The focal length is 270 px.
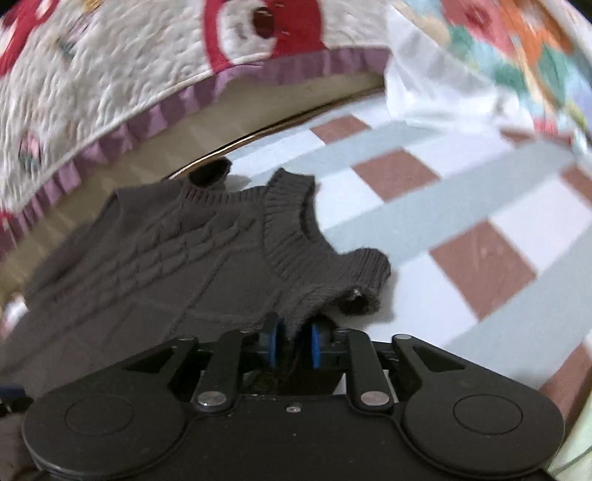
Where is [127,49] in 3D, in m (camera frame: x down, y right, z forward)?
(-0.279, -0.225, 0.250)

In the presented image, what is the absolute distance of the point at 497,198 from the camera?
183 mm

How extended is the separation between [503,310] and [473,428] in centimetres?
12.9

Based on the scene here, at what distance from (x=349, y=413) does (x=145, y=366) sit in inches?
2.28

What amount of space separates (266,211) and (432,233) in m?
0.13

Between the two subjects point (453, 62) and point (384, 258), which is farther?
point (453, 62)

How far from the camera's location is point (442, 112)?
285 mm

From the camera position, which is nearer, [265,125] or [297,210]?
[297,210]

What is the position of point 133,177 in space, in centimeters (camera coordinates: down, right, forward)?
(-12.3, -25.9, 38.6)

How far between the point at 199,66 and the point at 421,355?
403 millimetres

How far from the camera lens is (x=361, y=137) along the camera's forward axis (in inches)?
11.88

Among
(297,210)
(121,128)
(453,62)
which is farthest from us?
(121,128)

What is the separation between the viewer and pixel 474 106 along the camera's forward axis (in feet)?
0.88

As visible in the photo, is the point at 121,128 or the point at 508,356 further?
the point at 121,128

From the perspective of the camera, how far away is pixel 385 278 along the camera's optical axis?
6.06 inches

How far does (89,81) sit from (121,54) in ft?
0.20

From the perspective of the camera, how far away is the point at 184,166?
40.6 centimetres

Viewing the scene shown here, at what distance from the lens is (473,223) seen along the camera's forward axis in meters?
0.18

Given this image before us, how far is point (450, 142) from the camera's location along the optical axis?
24.9cm

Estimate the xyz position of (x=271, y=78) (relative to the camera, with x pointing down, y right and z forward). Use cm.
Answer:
(-23.9, -2.7, 32.3)

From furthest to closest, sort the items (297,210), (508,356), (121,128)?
(121,128) → (297,210) → (508,356)

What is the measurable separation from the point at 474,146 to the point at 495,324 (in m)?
0.21

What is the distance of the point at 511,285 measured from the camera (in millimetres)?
136
